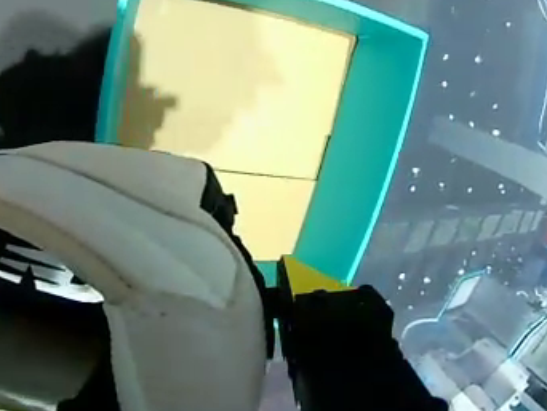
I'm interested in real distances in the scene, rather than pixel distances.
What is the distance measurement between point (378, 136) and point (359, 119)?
0.045 meters

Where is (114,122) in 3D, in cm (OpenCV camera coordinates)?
(-15.3, -7.6, 29.4)

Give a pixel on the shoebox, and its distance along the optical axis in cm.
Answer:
(381, 144), 36.9 cm

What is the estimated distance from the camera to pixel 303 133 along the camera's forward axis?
17.63 inches

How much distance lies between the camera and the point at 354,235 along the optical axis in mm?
406

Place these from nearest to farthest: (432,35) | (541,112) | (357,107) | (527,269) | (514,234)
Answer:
1. (357,107)
2. (432,35)
3. (541,112)
4. (514,234)
5. (527,269)

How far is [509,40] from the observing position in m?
0.530

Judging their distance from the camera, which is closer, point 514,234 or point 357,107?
point 357,107

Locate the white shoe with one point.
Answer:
(53, 232)

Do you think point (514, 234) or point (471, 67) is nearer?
point (471, 67)

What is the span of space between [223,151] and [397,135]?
0.697ft

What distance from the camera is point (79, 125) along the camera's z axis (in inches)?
13.63

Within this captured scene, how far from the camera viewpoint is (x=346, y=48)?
41.2 cm

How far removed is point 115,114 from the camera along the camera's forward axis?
12.18 inches

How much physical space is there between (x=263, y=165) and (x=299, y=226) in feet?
0.399

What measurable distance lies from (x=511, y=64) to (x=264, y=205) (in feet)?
2.000

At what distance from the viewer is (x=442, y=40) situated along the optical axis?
47.0 cm

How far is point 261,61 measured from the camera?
383mm

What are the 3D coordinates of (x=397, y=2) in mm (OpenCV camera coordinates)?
(191, -289, 412)
